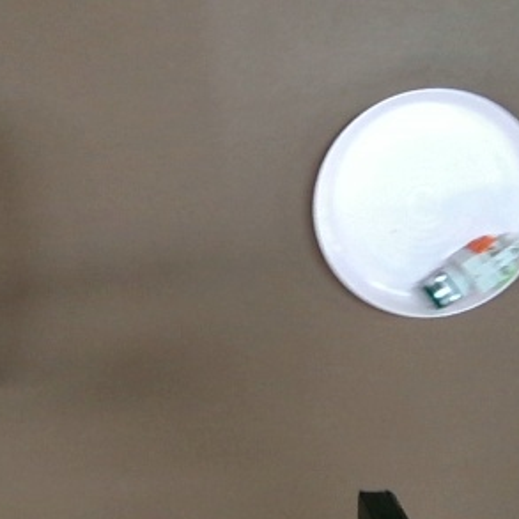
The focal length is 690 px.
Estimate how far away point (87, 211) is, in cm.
59.1
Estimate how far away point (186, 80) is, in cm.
56.8
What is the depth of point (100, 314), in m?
0.604
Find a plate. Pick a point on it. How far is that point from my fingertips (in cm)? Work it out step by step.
Where the fingertips would meet: pixel (157, 505), depth ≈ 16.4 cm
Plate: pixel (436, 169), depth ≈ 56.0 cm
Forward = object depth − fingertip depth = 56.0 − 16.4 = 39.6 cm
Right of the fingertips ≈ 20.3 cm
Down from the fingertips ≈ -13.1 cm
Total distance = √(forward² + right² + down²) = √(39.6² + 20.3² + (-13.1)²) = 46.4 cm
